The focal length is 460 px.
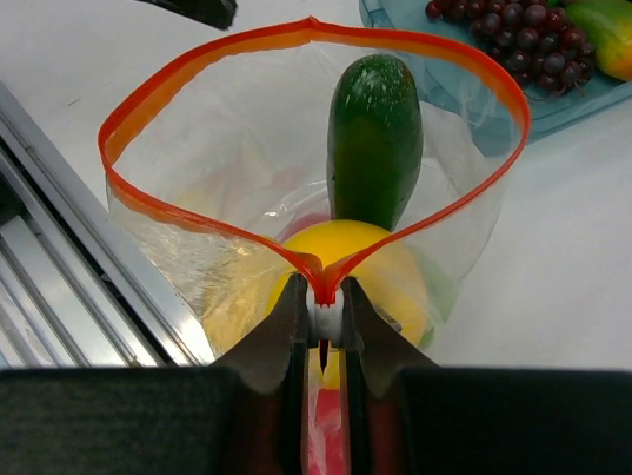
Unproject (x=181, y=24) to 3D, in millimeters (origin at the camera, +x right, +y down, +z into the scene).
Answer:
(-151, -240, 515)

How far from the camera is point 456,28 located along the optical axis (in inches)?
20.06

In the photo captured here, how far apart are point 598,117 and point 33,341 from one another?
0.57 metres

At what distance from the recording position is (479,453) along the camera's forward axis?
0.100 feet

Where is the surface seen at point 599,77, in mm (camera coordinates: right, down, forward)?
(303, -171, 474)

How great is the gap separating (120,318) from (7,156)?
21.5 centimetres

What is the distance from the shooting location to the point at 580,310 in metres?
0.39

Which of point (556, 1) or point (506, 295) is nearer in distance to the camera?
point (506, 295)

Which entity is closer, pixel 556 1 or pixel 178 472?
pixel 178 472

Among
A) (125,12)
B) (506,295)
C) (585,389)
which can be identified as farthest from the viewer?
(125,12)

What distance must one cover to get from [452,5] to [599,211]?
0.867 ft

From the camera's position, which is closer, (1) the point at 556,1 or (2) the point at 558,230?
(2) the point at 558,230

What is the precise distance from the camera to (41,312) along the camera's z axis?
39.4 centimetres

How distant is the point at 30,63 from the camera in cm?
49.5

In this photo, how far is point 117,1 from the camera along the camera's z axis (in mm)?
530

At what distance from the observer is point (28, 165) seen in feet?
1.48

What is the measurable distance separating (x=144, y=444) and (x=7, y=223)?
1.569ft

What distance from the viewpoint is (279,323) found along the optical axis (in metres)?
0.10

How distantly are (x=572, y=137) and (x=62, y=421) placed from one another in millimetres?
520

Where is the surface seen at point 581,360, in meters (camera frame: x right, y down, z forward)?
(0.220, 0.101, 0.374)

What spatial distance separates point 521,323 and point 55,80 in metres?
0.52

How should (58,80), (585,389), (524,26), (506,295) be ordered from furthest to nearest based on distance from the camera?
(58,80)
(524,26)
(506,295)
(585,389)

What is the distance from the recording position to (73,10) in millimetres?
525
